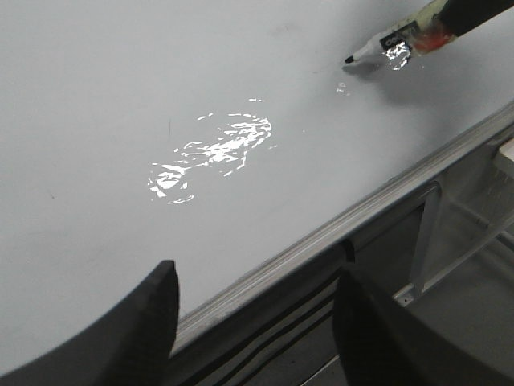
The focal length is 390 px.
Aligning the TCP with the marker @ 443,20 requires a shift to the right.
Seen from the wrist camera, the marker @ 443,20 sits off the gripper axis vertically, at 7.6cm up.
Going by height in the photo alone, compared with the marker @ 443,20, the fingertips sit lower.
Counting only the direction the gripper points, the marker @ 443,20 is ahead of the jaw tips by 19.2cm.
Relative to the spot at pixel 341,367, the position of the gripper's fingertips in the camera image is higher.
